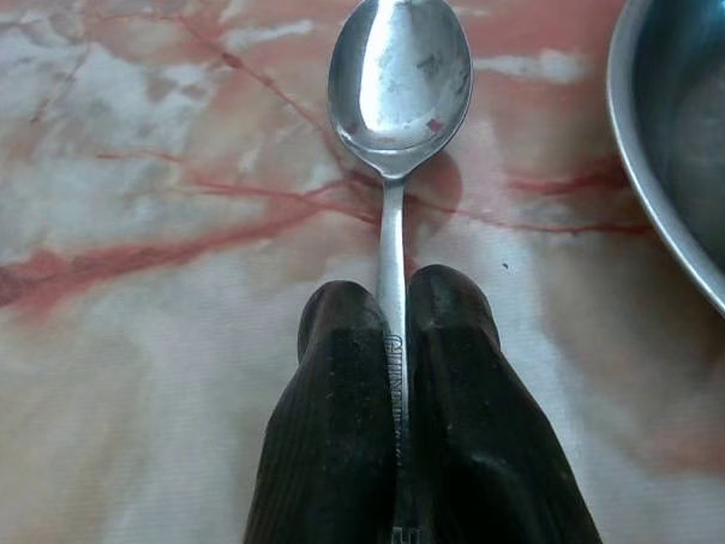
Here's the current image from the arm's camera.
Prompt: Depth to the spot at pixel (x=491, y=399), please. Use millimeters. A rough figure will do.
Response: approximately 64 millimeters

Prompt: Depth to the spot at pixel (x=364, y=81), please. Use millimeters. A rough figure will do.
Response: approximately 141 millimeters

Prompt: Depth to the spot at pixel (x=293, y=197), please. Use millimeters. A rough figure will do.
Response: approximately 152 millimeters

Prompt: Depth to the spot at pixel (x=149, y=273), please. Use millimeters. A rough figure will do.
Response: approximately 147 millimeters

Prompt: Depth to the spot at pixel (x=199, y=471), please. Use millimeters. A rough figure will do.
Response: approximately 116 millimeters

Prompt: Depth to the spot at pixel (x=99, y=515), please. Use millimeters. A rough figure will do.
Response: approximately 115 millimeters

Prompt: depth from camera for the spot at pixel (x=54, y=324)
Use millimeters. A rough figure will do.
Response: approximately 143 millimeters

